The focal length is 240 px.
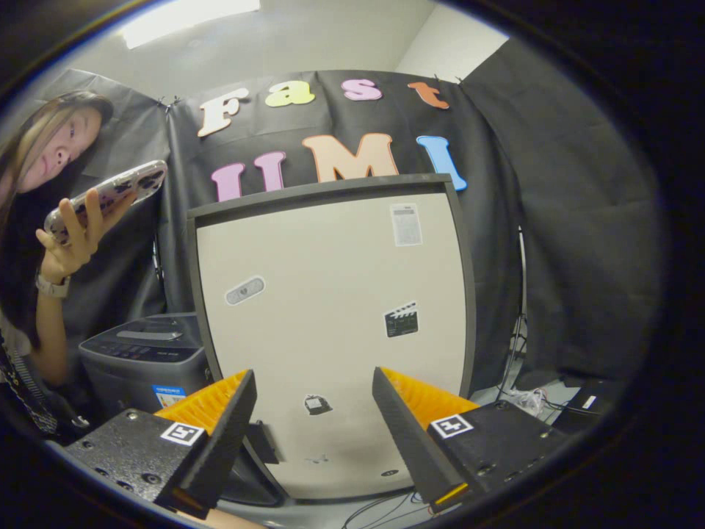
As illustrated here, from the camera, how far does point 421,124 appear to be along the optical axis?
0.82 m

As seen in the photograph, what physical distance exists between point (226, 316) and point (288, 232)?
141 millimetres

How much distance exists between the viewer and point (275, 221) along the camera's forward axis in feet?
0.90

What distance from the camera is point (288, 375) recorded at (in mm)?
260

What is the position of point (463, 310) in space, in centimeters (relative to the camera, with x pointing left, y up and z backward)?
(-15.0, -6.7, -29.3)

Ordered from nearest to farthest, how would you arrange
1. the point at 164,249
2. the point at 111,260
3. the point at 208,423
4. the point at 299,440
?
1. the point at 208,423
2. the point at 299,440
3. the point at 111,260
4. the point at 164,249

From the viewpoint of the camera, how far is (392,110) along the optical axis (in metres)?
0.81

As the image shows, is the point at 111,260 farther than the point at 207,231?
Yes

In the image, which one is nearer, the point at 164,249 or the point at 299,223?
the point at 299,223

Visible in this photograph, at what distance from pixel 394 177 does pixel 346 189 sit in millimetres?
68

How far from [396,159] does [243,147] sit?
0.56 metres

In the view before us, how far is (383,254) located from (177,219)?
2.609ft

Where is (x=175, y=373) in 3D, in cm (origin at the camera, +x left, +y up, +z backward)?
(24.7, -18.0, -23.9)

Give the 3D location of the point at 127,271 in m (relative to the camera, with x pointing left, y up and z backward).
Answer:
(0.742, -0.017, -0.540)

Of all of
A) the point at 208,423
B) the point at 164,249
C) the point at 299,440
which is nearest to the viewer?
the point at 208,423

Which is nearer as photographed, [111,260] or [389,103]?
[111,260]

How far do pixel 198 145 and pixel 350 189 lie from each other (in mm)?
871

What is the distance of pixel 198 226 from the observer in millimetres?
263

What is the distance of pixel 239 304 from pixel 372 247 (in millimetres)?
178

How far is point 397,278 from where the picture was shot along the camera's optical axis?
28.5 cm

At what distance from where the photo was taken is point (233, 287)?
0.859 ft

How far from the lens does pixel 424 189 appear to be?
300 mm

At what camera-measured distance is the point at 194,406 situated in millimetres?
76
